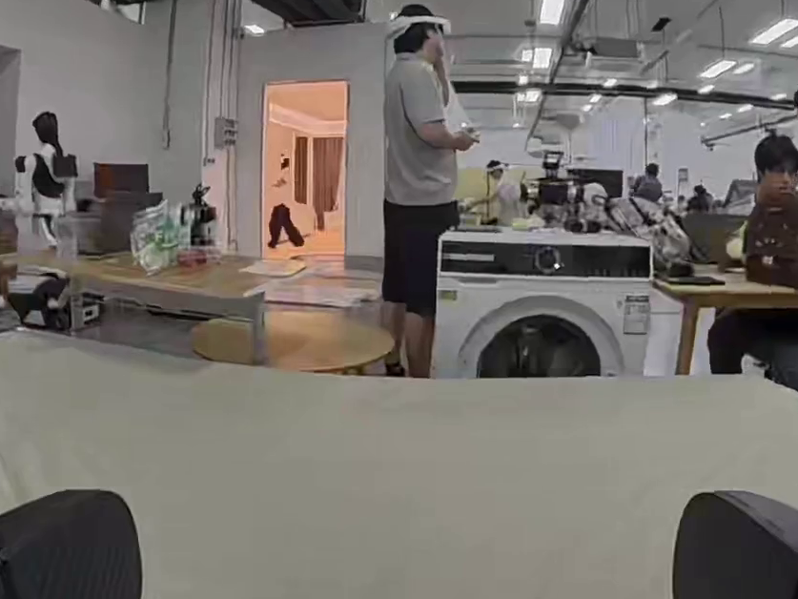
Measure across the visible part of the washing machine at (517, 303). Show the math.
Real size: about 58.5 cm
Edges: (438, 303), (652, 303)
Size in pixels = 652 - 438 = 214 px
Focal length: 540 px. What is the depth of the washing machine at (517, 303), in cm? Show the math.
Depth = focal length * real size / size in pixels = 540 * 58.5 / 214 = 147.6 cm
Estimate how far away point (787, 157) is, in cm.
186.5
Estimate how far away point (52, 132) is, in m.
3.33
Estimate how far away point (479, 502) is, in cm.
63.8
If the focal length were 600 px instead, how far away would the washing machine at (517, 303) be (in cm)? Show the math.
Depth = focal length * real size / size in pixels = 600 * 58.5 / 214 = 164.0 cm
